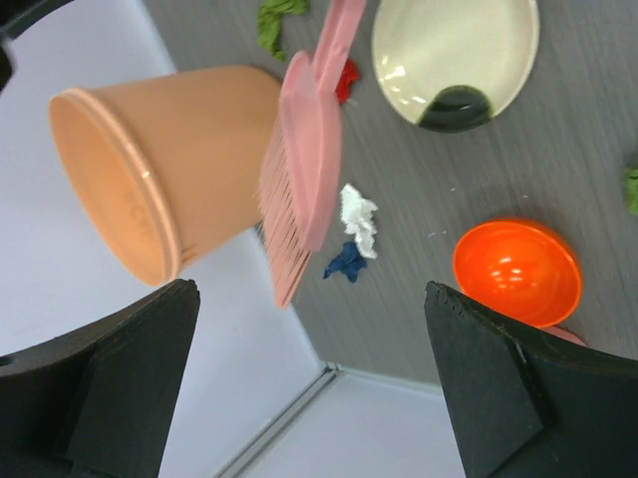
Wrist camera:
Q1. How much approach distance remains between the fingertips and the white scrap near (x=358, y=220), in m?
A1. 0.266 m.

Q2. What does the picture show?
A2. A gripper is over a grey surface with a pink brush-like tool, an orange tub, a pale plate, a small orange bowl and some crumpled scraps.

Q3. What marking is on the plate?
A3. A dark green patch at its edge

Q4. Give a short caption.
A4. Robot gripper above assorted household items

